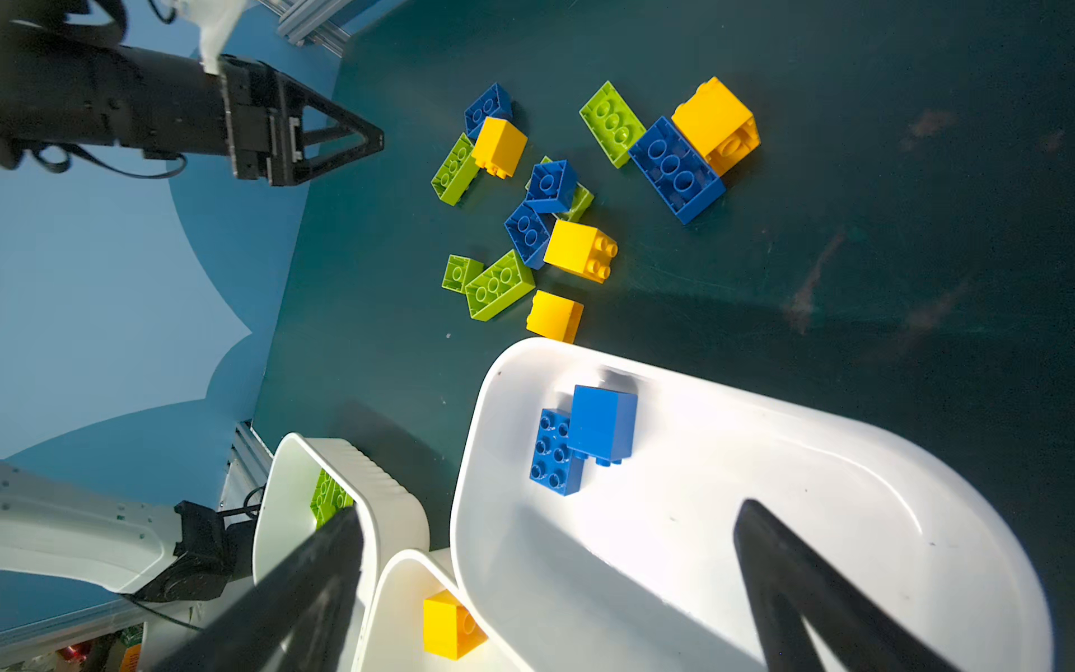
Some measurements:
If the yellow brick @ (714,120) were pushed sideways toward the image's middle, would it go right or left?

left

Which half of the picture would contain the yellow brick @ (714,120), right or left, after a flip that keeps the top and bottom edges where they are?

left

